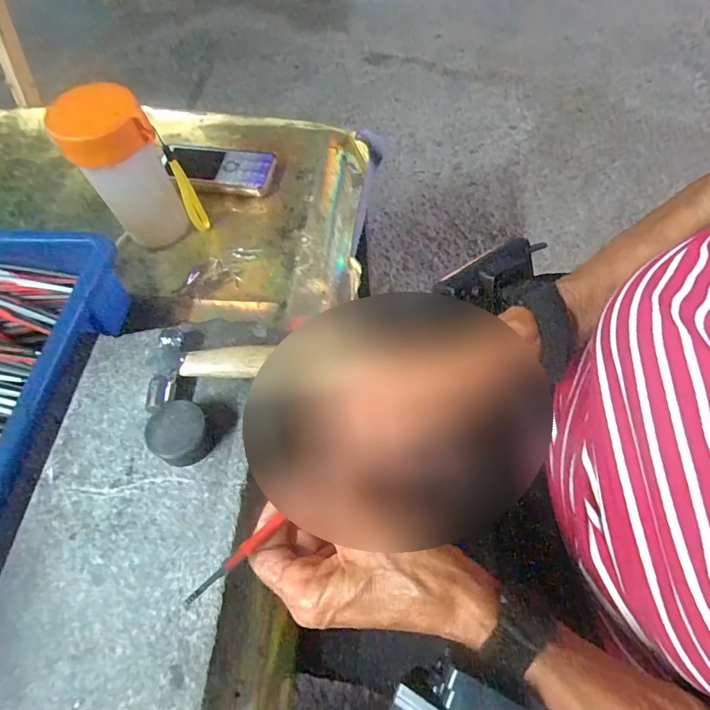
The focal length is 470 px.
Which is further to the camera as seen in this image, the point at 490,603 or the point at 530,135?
the point at 530,135

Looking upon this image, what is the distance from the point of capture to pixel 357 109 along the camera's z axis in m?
1.42

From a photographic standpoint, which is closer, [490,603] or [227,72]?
[490,603]

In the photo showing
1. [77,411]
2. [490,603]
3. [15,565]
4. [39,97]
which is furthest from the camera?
[39,97]

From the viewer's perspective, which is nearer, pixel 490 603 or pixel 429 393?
pixel 490 603

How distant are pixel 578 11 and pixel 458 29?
449 mm

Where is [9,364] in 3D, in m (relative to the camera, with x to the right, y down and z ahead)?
(-0.252, 0.007, 0.347)

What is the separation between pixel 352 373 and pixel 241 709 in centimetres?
21.9

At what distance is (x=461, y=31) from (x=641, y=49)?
573mm

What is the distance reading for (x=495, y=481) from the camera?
0.29 meters

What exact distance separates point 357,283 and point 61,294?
263 millimetres

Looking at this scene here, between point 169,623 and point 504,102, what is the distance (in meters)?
1.56

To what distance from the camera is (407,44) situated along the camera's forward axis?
154.9 cm

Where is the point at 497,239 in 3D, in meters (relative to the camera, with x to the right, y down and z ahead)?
(0.345, -0.279, 1.124)

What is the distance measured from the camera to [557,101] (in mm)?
1365

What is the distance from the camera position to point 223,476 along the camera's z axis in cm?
29.5

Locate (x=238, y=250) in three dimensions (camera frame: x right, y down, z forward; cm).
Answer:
(-11.4, -10.3, 46.3)

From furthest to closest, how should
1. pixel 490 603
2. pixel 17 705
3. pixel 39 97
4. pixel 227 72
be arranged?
1. pixel 227 72
2. pixel 39 97
3. pixel 17 705
4. pixel 490 603

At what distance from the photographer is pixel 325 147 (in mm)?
531

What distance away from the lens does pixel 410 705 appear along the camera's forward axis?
0.20 m

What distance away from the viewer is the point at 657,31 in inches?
59.76

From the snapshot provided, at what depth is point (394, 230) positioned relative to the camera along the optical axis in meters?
1.18

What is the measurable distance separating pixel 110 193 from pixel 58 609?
0.32 meters
